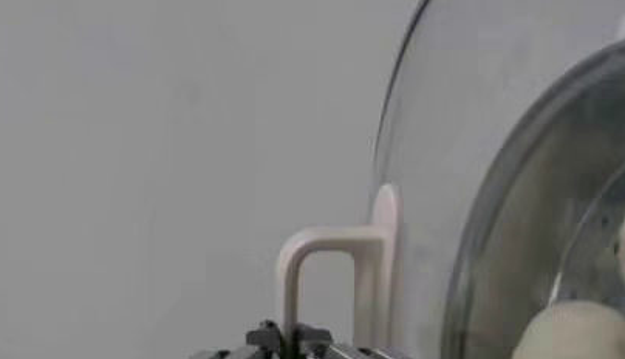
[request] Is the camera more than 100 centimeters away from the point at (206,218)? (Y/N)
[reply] N.
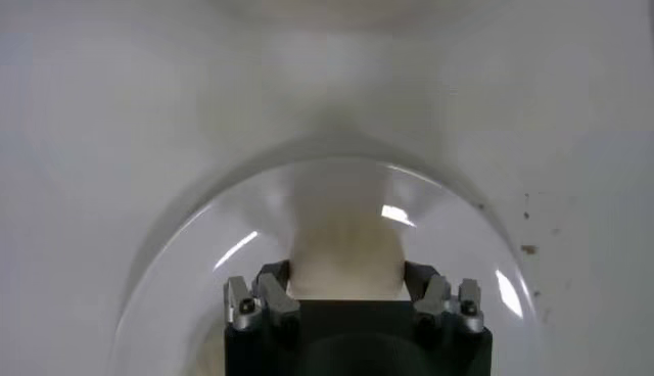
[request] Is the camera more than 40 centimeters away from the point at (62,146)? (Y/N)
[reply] N.
